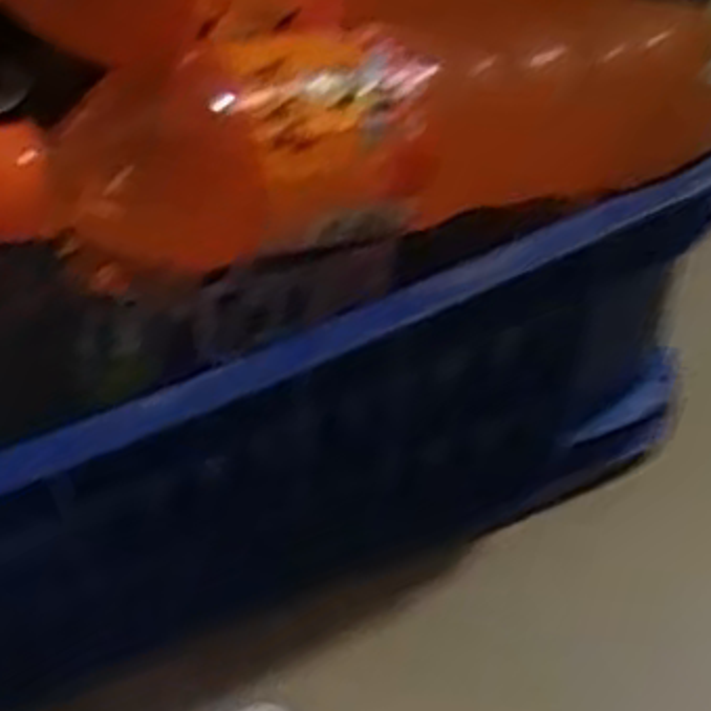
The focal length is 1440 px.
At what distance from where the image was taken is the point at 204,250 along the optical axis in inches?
15.89

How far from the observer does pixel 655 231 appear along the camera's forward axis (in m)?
0.461

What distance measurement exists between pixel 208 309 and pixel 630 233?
0.446ft

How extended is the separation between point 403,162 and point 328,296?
7.0 centimetres

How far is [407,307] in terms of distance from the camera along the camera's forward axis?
0.421 meters

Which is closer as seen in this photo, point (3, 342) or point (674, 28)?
point (3, 342)

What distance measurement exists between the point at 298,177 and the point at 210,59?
0.039m

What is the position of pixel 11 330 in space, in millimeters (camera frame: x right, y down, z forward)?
(-96, -7, 402)

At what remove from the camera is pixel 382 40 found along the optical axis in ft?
1.301

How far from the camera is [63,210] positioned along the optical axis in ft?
1.231

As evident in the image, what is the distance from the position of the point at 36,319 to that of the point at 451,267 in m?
0.124

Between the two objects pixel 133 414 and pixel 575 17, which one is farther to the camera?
pixel 575 17

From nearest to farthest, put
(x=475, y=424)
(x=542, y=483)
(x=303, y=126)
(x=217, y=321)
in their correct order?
(x=303, y=126) < (x=217, y=321) < (x=475, y=424) < (x=542, y=483)

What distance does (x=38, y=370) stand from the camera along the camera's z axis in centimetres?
40.0

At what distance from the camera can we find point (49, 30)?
0.402 m

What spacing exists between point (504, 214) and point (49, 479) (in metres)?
0.160

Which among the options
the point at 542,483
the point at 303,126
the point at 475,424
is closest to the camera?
the point at 303,126

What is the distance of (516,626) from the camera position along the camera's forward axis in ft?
1.832

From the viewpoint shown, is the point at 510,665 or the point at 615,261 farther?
the point at 510,665

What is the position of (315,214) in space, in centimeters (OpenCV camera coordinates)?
(-1.1, -3.9, 39.6)

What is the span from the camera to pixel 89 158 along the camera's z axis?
1.242 feet

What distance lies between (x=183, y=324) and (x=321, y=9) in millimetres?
101

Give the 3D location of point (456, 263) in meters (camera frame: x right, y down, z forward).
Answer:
(0.030, -0.028, 0.436)
